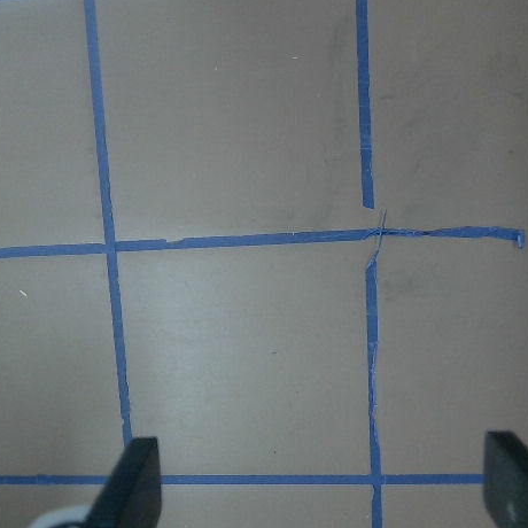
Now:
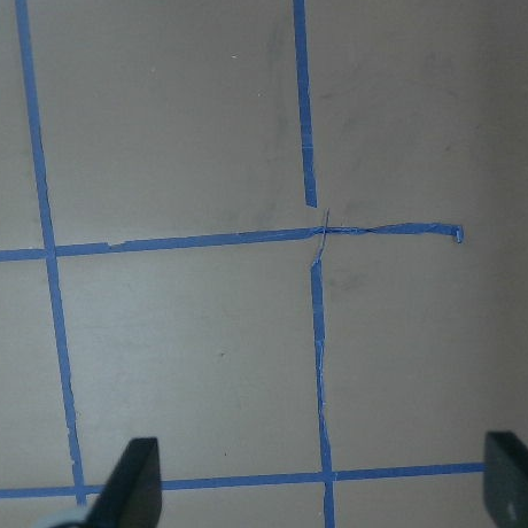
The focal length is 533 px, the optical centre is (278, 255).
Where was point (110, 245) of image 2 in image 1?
[168, 241]
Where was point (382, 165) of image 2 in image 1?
[442, 167]
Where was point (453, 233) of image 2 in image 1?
[515, 238]
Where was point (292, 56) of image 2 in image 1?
[353, 57]
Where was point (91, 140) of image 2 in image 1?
[153, 139]
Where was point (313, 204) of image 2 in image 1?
[370, 205]
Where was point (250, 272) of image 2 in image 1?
[305, 272]
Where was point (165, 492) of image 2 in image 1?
[214, 487]
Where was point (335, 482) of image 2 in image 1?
[384, 486]
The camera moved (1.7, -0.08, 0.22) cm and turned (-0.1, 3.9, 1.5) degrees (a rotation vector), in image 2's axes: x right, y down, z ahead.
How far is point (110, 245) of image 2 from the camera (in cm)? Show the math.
Match in image 1: (168, 241)
Lens distortion: small
With the camera's turn undone = (168, 241) rotated by (0.1, -3.9, -1.5) degrees = (129, 243)
Shift in x = 129 − 110 = 19 px
Pixels from centre = 129 − 278 = -149 px
Depth = (focal length × move right − pixels from centre × move ahead) / shift = (533 × 1.7 − (-149) × 0.22) / 19 = (906.1 − (-32.78)) / 19 = 938.88 / 19 = 49.4 cm
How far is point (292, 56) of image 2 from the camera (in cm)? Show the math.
Match in image 1: (353, 57)
Lens distortion: small
With the camera's turn undone = (353, 57) rotated by (0.1, -3.9, -1.5) degrees = (311, 56)
Shift in x = 311 − 292 = 19 px
Pixels from centre = 311 − 278 = 33 px
Depth = (focal length × move right − pixels from centre × move ahead) / shift = (533 × 1.7 − 33 × 0.22) / 19 = (906.1 − 7.26) / 19 = 898.84 / 19 = 47.3 cm
